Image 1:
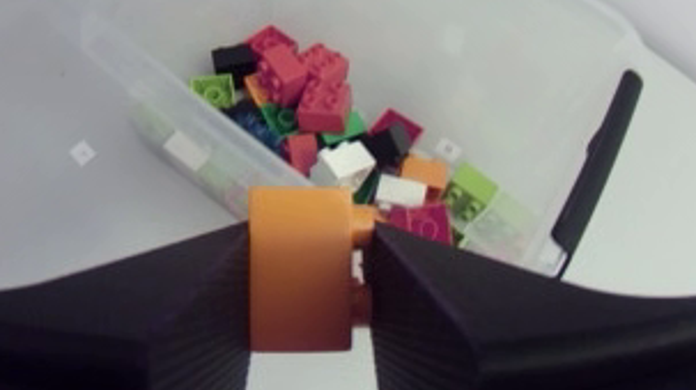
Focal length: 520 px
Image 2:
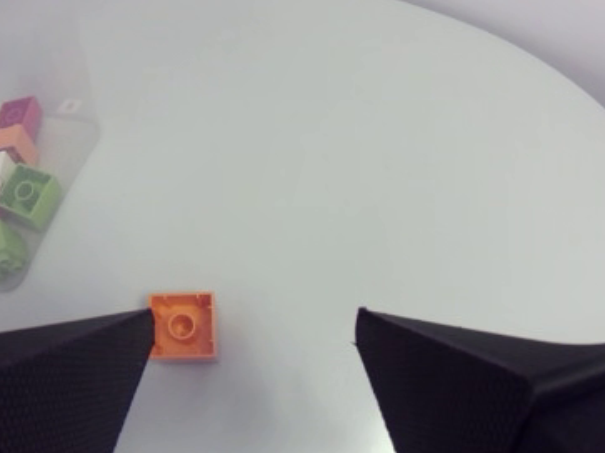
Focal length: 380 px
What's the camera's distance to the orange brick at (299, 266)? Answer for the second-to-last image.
3.9 in
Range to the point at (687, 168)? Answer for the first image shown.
16.6 in
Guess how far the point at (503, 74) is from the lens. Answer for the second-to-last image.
11.9 in
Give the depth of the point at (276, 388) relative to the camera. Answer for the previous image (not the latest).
12.2 in
